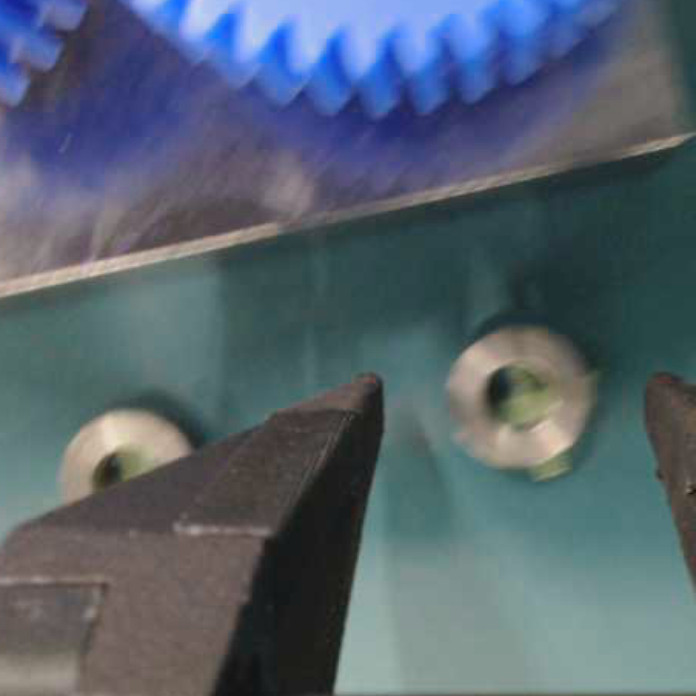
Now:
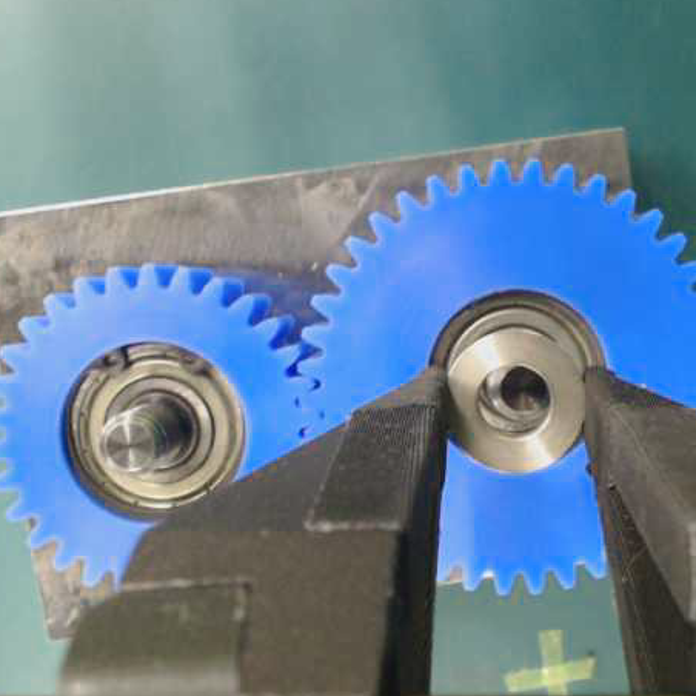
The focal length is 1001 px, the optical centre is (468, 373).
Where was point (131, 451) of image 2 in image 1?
out of view
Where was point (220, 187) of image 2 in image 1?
out of view
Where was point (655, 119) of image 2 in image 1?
out of view
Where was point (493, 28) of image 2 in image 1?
out of view
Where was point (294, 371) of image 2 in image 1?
out of view
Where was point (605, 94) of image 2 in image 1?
out of view
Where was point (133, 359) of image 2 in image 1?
out of view
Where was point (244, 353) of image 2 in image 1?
out of view
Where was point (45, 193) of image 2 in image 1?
out of view
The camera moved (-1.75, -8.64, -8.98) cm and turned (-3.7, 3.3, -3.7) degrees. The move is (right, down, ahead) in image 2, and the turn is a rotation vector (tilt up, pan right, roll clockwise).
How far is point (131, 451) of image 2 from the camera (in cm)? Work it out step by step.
Same point in image 1: out of view, so can't triangulate
Depth by eye ≈ 17.3 cm
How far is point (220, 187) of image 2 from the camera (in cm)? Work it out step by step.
Same point in image 1: out of view, so can't triangulate
Depth by eye ≈ 22.3 cm
